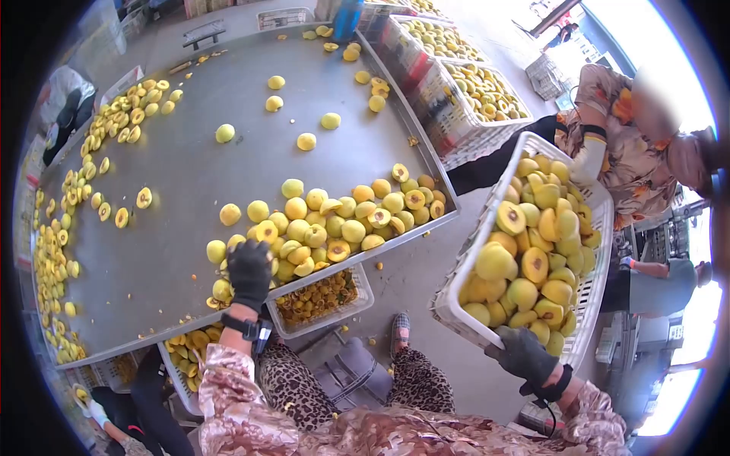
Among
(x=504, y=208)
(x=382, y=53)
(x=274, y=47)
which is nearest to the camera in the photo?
(x=504, y=208)

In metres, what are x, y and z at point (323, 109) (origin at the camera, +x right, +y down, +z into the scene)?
(-0.178, -0.449, 0.775)

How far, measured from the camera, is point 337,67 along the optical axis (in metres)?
0.85

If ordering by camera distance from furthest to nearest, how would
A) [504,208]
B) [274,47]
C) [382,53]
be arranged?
[382,53] → [274,47] → [504,208]

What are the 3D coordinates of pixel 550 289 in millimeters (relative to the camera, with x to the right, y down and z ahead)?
(345, 113, 343)

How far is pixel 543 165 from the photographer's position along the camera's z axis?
507 millimetres

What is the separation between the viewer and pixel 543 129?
669mm

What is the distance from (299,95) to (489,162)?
85.5 centimetres

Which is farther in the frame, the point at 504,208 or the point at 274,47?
the point at 274,47

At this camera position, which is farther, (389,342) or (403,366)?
(389,342)

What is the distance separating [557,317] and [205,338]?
1004 millimetres

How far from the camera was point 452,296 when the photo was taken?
354 millimetres

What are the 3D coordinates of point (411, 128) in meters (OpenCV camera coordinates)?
(0.158, -0.394, 0.835)

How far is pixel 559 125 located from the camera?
1.965 ft

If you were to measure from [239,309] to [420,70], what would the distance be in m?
1.09

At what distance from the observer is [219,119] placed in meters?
0.64

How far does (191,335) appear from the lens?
58.5 centimetres

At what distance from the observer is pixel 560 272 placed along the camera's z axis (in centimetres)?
35.5

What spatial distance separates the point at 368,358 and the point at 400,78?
4.089ft

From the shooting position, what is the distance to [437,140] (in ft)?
3.19

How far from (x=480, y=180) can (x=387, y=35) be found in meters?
0.87

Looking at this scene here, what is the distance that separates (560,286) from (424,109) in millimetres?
907

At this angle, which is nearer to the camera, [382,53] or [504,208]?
[504,208]
